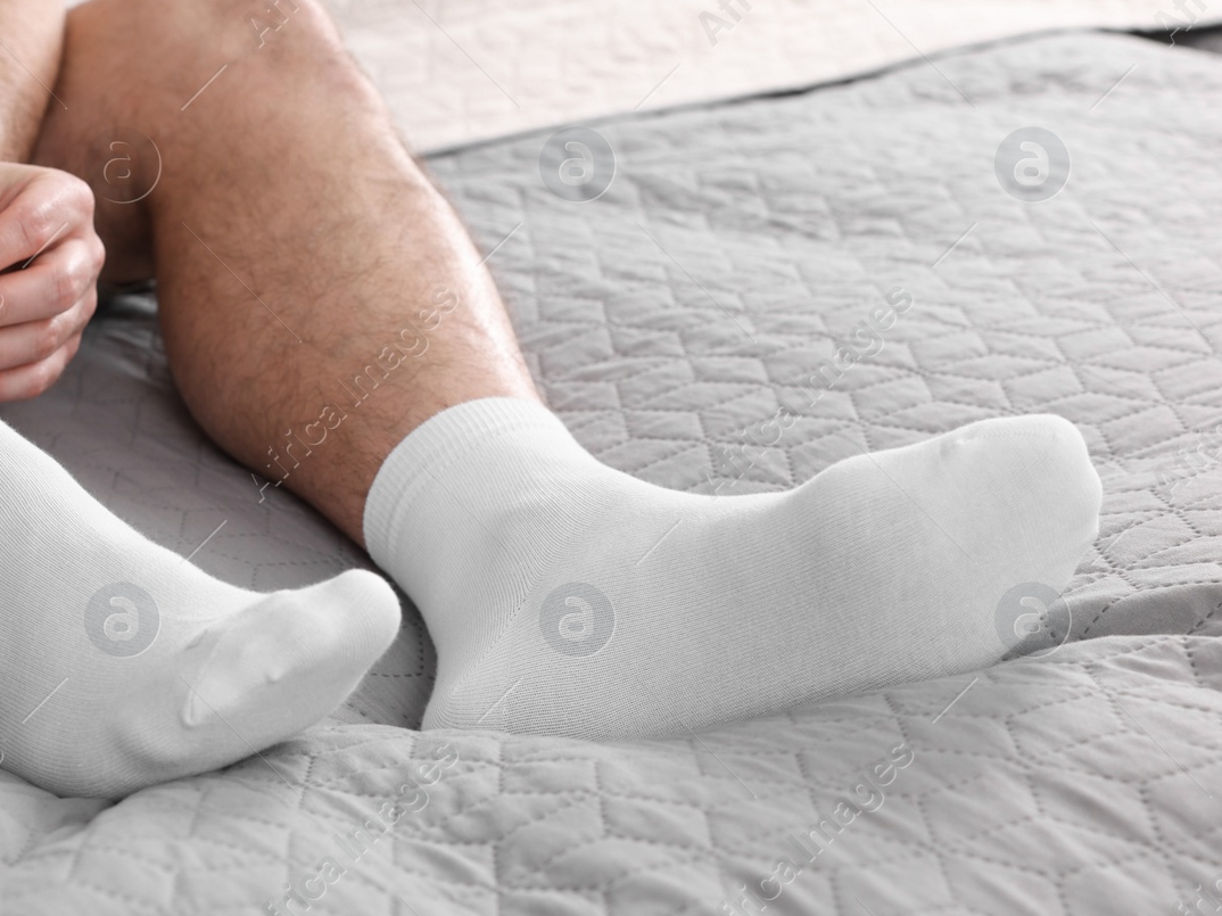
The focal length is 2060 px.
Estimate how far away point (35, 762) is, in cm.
72.7
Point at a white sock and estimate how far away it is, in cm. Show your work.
Pixel: (713, 572)
Opposite edges: (402, 589), (1096, 535)
Apparent span = √((1096 − 402)² + (589 − 535)²) = 696 px
True span ≈ 25.4 cm
Distance from the camera = focal length × true span / apparent span = 2060 × 25.4 / 696 = 75.2 cm
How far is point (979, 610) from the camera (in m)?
0.724
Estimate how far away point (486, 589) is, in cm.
79.7
